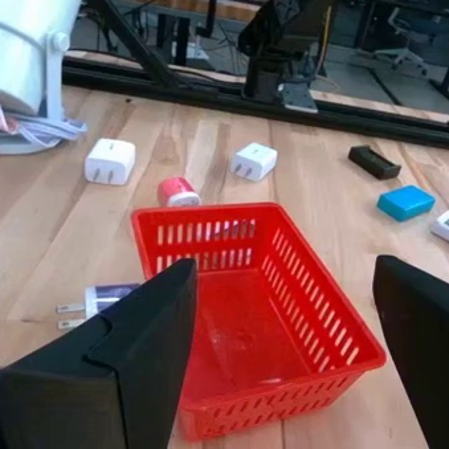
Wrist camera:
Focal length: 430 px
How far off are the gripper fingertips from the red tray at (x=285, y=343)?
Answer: My estimate: 197 mm.
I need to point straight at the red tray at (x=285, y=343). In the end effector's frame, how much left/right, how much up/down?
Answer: Move 10 mm to the right and 133 mm down.
